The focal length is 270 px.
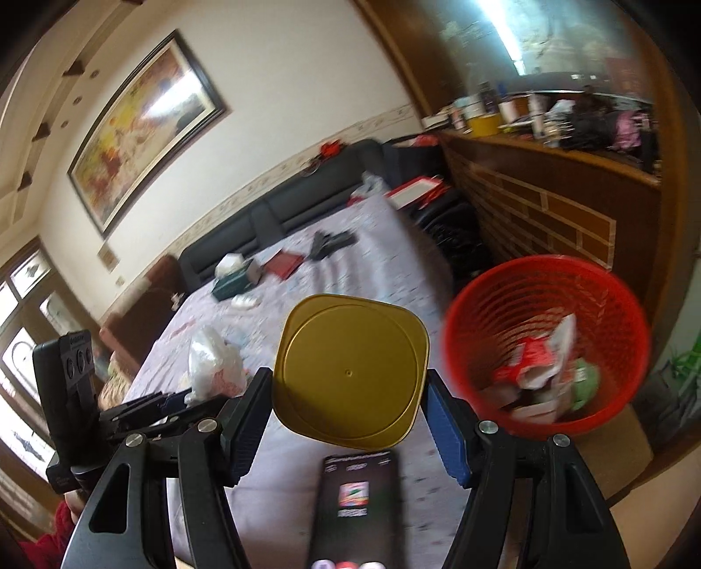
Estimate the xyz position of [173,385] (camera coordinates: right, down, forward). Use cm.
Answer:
(-39.3, 18.9, 50.2)

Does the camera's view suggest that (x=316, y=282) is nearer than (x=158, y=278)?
Yes

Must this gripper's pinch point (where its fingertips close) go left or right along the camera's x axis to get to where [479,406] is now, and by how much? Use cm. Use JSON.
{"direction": "right", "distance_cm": 9.8}

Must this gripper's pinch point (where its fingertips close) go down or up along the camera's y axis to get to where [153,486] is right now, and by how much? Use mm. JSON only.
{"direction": "down", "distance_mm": 21}

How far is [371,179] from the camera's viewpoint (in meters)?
1.385

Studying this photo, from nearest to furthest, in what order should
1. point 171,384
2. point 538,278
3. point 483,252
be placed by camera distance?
point 538,278 → point 171,384 → point 483,252

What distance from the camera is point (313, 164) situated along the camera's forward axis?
1.578m

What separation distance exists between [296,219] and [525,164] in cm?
140.2

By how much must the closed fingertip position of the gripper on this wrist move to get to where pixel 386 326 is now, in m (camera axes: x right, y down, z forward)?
(0.016, -0.027, -0.019)

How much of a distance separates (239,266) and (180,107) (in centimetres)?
179.0

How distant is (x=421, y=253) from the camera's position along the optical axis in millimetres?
464

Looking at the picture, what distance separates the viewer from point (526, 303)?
274mm

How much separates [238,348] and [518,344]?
471mm

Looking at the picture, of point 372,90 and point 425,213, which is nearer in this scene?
point 425,213

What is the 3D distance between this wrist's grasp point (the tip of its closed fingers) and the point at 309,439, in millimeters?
181

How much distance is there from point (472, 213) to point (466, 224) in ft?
0.182

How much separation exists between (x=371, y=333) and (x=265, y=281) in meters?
0.611

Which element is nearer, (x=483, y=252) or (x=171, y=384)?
(x=171, y=384)

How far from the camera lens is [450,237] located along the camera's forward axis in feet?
3.342

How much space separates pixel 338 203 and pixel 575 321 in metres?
1.500

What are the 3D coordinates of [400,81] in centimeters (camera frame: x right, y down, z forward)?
(31.6, -128.1, 113.8)

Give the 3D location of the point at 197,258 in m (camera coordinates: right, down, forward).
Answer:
(-1.173, -0.347, 1.883)

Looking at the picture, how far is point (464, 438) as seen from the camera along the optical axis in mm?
71

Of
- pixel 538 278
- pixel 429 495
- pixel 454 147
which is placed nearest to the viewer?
pixel 429 495

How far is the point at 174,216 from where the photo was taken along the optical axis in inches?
73.62

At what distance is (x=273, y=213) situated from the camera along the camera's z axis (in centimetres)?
164.4

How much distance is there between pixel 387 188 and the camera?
1368 millimetres
